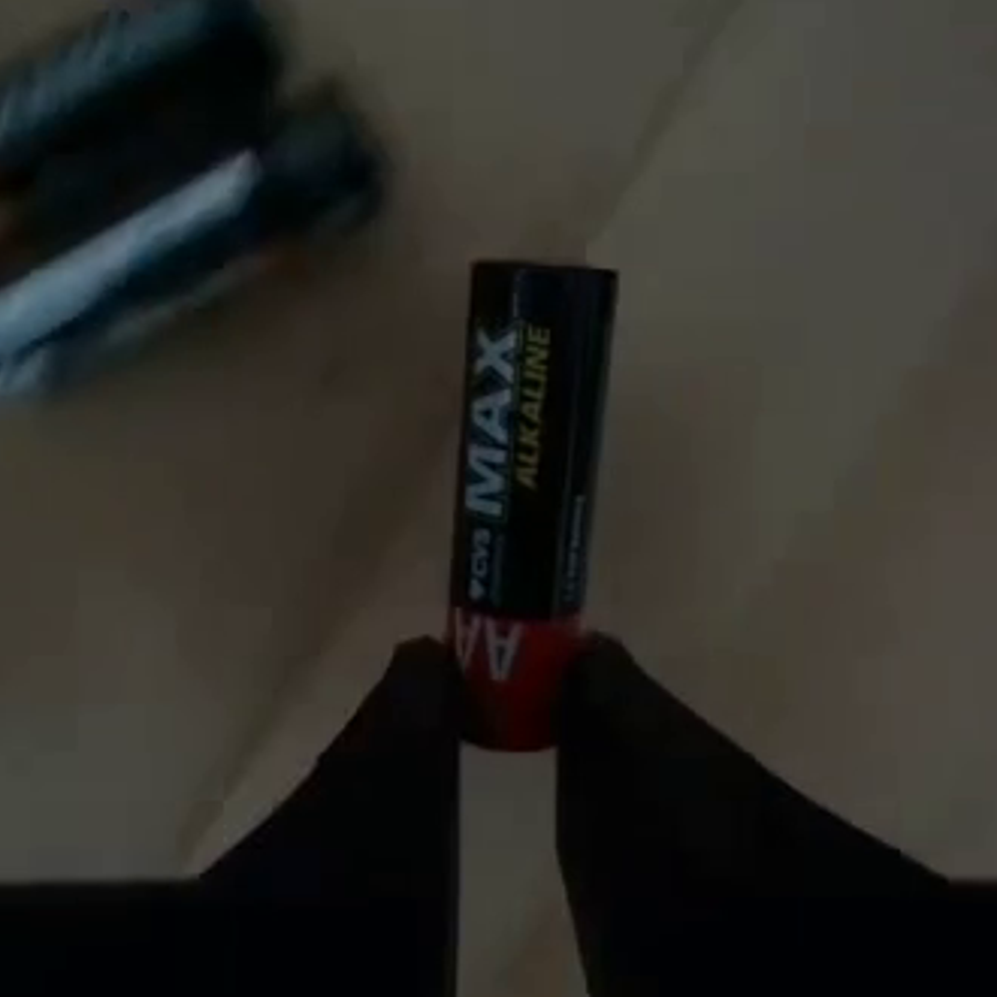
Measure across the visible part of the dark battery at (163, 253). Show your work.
Actual size ≈ 1.2 cm
Opposite edges: (139, 210), (193, 305)
Size in pixels = √((193 - 139)² + (305 - 210)²) = 109 px
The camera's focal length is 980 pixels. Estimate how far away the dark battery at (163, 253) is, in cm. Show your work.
Depth = focal length · actual size / size in pixels = 980 · 1.2 / 109 = 10.8 cm
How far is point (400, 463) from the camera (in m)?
0.125
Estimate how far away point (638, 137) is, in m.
0.123
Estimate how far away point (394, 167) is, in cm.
11.8
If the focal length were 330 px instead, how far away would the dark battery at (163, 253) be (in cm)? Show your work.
Depth = focal length · actual size / size in pixels = 330 · 1.2 / 109 = 3.6 cm
